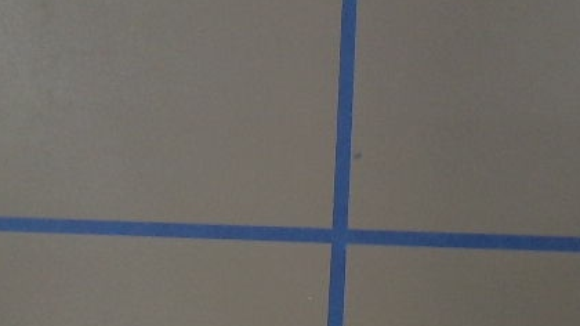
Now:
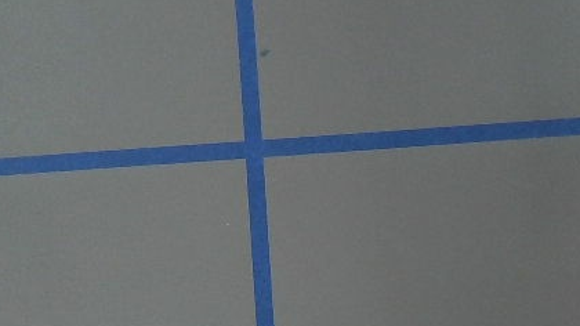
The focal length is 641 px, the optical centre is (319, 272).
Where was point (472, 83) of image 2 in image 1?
[537, 199]
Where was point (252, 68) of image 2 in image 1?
[345, 167]
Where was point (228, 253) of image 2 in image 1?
[307, 324]
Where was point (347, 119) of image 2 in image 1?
[423, 219]
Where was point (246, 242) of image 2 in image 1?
[324, 316]
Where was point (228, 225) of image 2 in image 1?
[310, 300]
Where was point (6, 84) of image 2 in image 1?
[136, 160]
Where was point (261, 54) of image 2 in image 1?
[354, 157]
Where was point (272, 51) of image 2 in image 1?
[364, 154]
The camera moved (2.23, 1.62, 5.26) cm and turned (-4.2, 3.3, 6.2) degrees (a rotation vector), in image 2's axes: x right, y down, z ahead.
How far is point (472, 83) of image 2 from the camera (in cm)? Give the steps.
Same point in image 1: (537, 199)
Lens distortion: small
Corrected for the turn = (537, 199) rotated by (4.2, -3.3, -6.2) degrees = (487, 132)
Parallax in y = 132 - 83 = 49 px
Pixels from centre = 132 - 272 = -140 px
Depth = (focal length · move down - pixels from centre · move ahead) / parallax = (641 · 1.62 - (-140) · 5.26) / 49 = (1038.42 - (-736.4)) / 49 = 1774.82 / 49 = 36.2 cm
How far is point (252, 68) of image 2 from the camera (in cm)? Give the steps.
Same point in image 1: (345, 167)
Lens distortion: small
Corrected for the turn = (345, 167) rotated by (4.2, -3.3, -6.2) degrees = (294, 118)
Parallax in y = 118 - 68 = 50 px
Pixels from centre = 118 - 272 = -154 px
Depth = (focal length · move down - pixels from centre · move ahead) / parallax = (641 · 1.62 - (-154) · 5.26) / 50 = (1038.42 - (-810.04)) / 50 = 1848.46 / 50 = 37.0 cm
